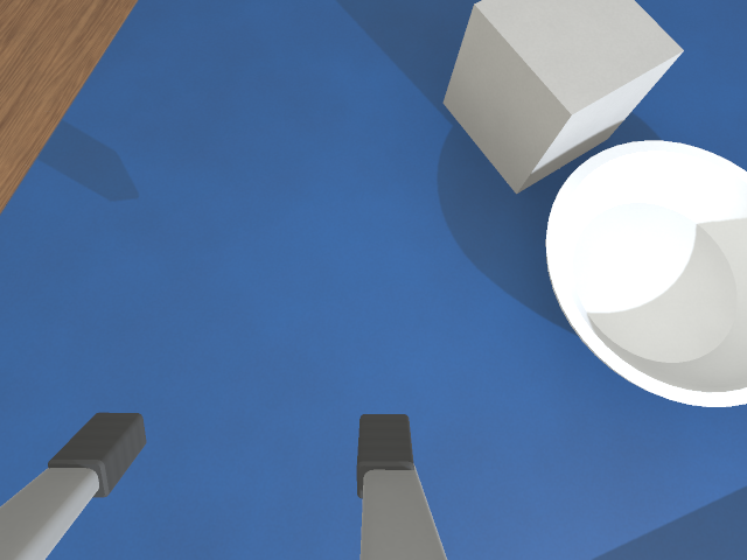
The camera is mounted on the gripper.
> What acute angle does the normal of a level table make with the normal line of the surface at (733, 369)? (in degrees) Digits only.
52
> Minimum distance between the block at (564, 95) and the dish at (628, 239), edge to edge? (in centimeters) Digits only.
0.6
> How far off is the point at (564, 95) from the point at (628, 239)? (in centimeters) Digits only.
5.7
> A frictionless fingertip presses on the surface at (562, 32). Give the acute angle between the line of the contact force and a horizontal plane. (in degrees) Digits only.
90
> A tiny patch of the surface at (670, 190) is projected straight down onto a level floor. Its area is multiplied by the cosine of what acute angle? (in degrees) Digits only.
48
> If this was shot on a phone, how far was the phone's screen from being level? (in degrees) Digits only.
20
